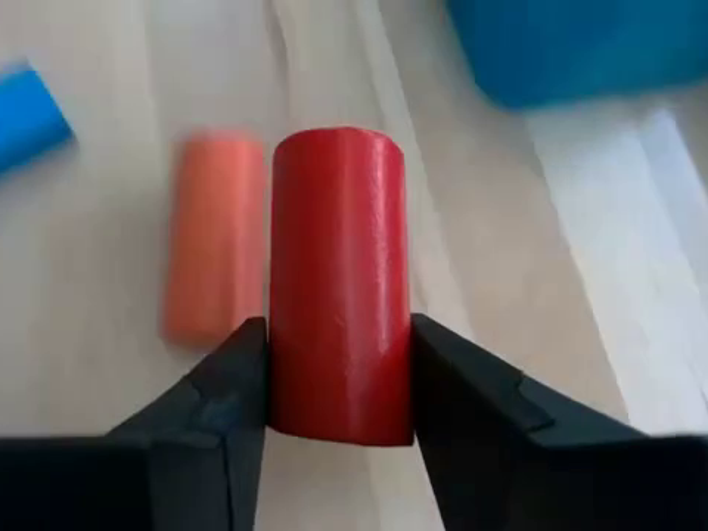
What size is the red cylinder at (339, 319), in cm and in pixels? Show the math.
Physical size: about 6.1 cm
Endpoints: (336, 129), (342, 441)
Size in the image = sqrt((342 - 336)^2 + (441 - 129)^2) = 312 px
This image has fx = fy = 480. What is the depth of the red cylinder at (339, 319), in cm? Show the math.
Distance = focal length * physical size / size in the image = 480 * 6.1 / 312 = 9.4 cm
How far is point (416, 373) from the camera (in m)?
0.09
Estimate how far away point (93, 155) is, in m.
0.17
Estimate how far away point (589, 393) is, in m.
0.17
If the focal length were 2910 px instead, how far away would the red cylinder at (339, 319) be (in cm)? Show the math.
Distance = focal length * physical size / size in the image = 2910 * 6.1 / 312 = 56.9 cm
